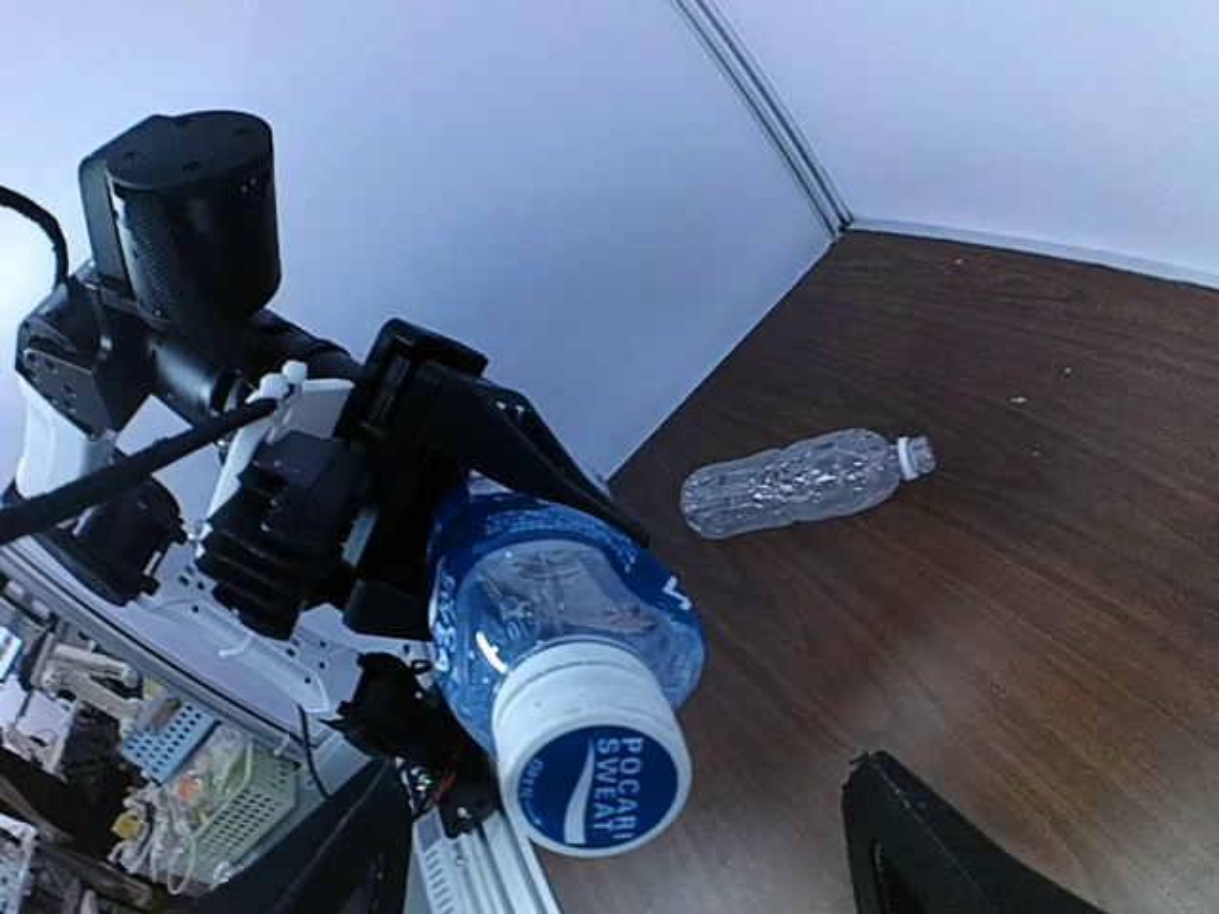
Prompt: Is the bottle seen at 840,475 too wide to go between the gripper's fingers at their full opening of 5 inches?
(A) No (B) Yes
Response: A

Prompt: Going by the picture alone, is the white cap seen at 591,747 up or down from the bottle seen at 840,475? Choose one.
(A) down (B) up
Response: A

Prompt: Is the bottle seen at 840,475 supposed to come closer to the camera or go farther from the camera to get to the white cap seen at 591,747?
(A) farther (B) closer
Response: B

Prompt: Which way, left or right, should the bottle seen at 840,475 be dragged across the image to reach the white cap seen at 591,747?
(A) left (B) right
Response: A

